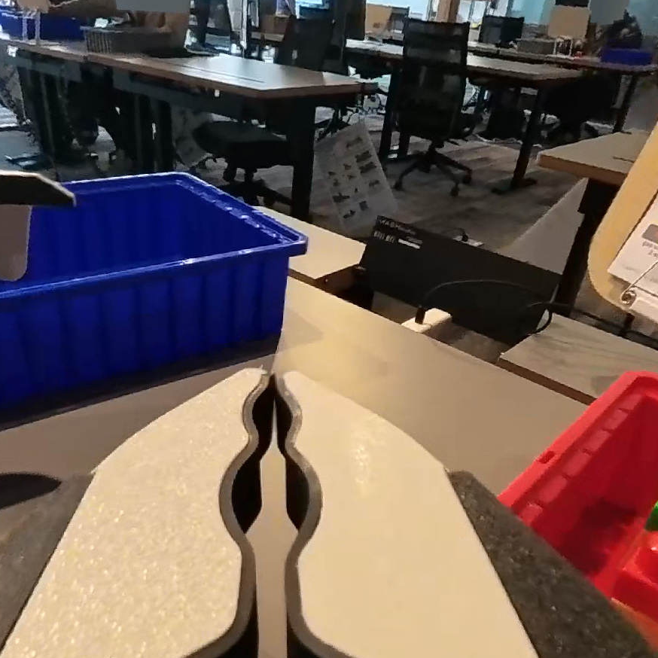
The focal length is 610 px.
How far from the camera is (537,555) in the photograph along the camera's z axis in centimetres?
8.0

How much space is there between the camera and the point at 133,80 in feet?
9.87

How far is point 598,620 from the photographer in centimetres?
7.1

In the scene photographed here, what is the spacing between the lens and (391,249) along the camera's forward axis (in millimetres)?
828

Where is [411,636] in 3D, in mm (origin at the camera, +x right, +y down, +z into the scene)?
(9, 36, 67)

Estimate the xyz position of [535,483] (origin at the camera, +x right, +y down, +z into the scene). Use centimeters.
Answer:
(10.5, 8.2, 31.3)

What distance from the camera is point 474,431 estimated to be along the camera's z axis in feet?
1.73

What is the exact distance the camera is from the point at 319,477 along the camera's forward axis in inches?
3.66

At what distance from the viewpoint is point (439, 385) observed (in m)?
0.59

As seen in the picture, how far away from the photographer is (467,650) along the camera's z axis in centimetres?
6.6

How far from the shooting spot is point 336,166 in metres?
3.04
